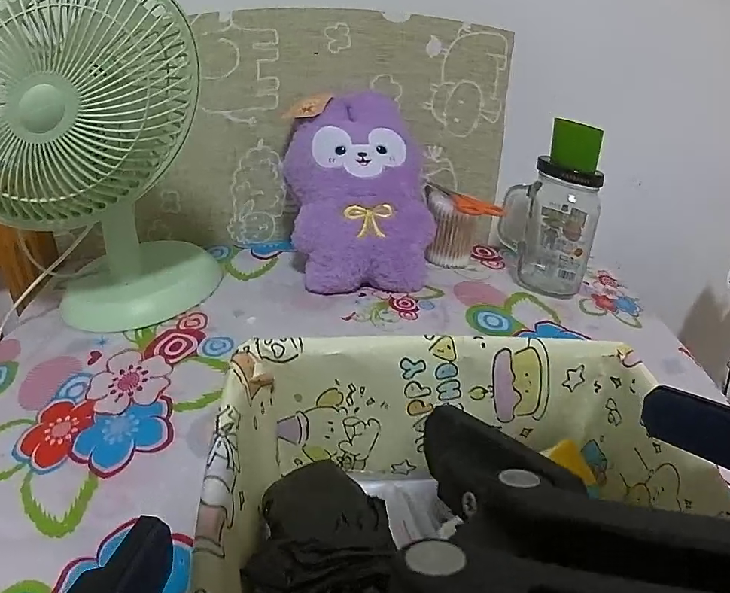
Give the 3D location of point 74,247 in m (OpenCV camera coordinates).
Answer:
(-0.357, -0.079, 0.500)

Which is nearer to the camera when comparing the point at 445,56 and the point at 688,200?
the point at 445,56

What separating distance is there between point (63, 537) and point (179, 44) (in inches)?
12.74

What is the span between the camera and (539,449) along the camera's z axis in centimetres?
22.8

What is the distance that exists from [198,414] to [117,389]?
0.076 metres

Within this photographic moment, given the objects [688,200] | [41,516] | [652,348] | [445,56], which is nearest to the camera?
[41,516]

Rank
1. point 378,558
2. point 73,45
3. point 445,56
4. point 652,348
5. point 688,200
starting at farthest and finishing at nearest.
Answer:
point 688,200 → point 445,56 → point 652,348 → point 73,45 → point 378,558

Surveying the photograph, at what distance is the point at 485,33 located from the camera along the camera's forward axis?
47.0 centimetres

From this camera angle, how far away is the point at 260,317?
397 mm

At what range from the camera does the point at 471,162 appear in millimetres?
545

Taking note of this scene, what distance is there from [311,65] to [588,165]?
0.994 feet

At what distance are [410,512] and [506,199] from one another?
37.9 centimetres

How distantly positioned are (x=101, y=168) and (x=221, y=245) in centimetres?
26.3

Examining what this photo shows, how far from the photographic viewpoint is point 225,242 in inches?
21.60

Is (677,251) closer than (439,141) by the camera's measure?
No

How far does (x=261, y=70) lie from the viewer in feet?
1.516

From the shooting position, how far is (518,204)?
0.479 metres

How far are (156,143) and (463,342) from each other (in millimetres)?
258

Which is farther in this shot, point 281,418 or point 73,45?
point 73,45

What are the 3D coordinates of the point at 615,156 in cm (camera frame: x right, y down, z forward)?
(34.3, -21.1, 55.7)

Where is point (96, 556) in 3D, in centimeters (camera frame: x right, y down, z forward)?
(-14.0, 12.9, 18.3)

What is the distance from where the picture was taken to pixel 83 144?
0.870 ft

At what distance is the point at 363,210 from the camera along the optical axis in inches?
16.62
